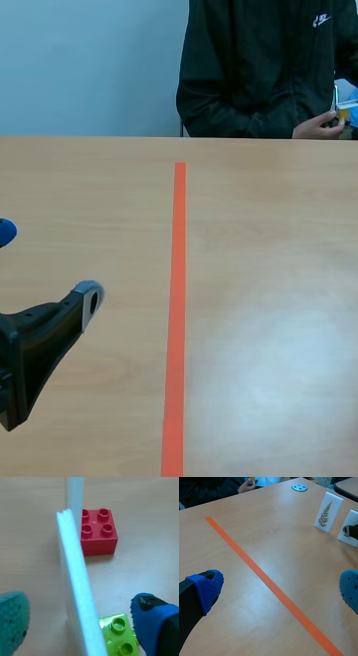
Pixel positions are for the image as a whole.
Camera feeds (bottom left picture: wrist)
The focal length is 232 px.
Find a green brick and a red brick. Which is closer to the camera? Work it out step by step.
Green brick: at (120, 639), depth ≈ 15.5 cm
Red brick: at (98, 531), depth ≈ 18.1 cm
Comparison: 15.5 < 18.1
Closer to the camera: green brick
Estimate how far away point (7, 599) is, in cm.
11.8
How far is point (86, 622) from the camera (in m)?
0.072
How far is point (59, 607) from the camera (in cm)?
17.8
